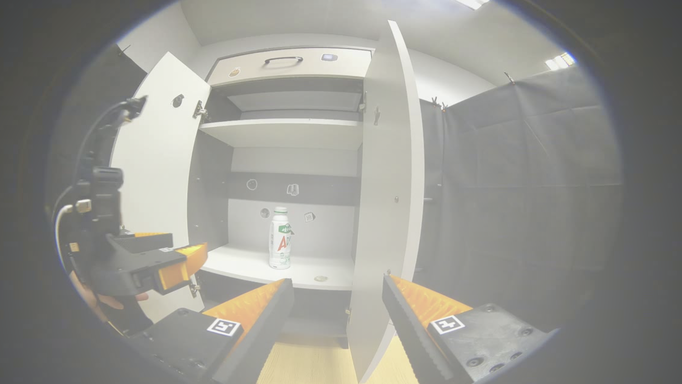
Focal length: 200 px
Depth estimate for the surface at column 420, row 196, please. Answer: Its depth is about 17.5 cm.
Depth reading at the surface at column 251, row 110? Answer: Estimated at 65.8 cm.
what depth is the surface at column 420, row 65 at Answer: The depth is 134.2 cm.
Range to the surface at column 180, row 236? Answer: It's 36.1 cm away.
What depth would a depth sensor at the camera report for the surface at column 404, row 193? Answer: I'd estimate 19.0 cm.
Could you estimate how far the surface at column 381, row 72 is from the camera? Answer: That's 27.3 cm.
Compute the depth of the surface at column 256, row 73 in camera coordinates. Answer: Around 40.7 cm.
